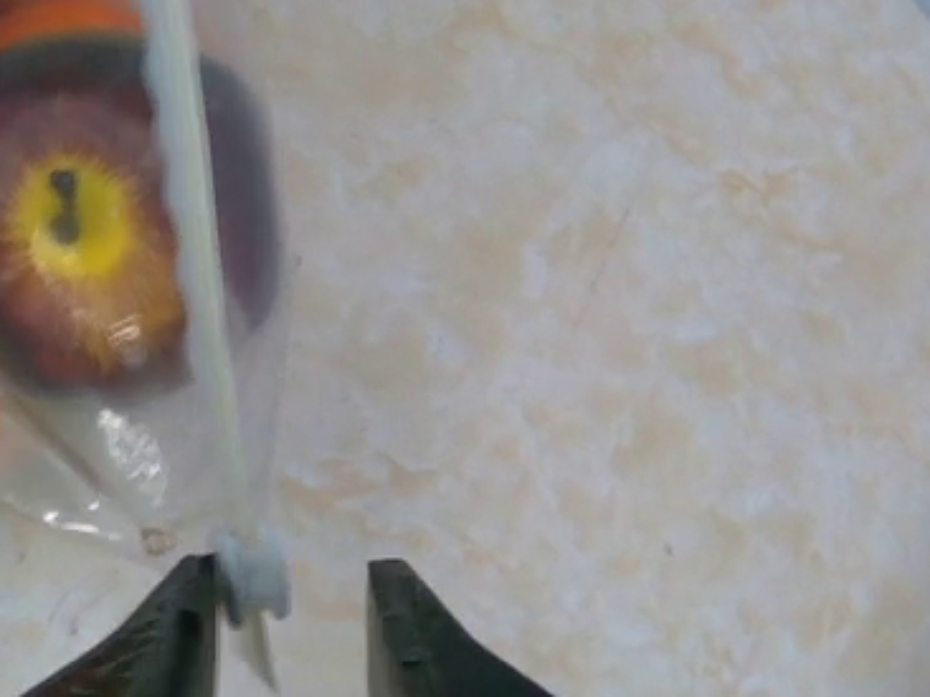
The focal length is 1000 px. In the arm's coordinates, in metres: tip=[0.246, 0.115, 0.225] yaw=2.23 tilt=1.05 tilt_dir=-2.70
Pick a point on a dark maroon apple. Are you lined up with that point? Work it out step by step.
Dark maroon apple: at (74, 216)
Spot straight below the gripper: (86, 562)
Gap right in the image ~ -0.032 m
Gap up in the image ~ 0.057 m
Image right, in the arm's axes = (cos(yaw), sin(yaw)) = (cos(2.23), sin(2.23)) = (-0.612, 0.790)
Image up, in the arm's axes = (-sin(yaw), cos(yaw)) = (-0.790, -0.612)
Move = gap right * image right + gap up * image up = -0.032 * (-0.612, 0.790) + 0.057 * (-0.790, -0.612) = (-0.025, -0.060) m
Goal = tip + move = (0.246, 0.115) + (-0.025, -0.060) = (0.221, 0.055) m
Distance to move = sqrt((-0.025)**2 + (-0.060)**2) = 0.065 m
Lined up (within 0.02 m)? 0.065 >= 0.02, so no
